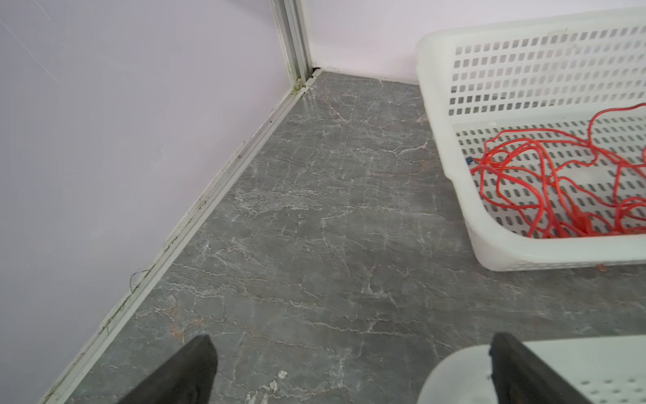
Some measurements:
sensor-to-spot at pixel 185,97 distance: 36.0 centimeters
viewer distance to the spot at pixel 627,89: 30.4 centimeters
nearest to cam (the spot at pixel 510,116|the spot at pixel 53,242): The spot at pixel 53,242
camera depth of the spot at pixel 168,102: 34.3 centimeters
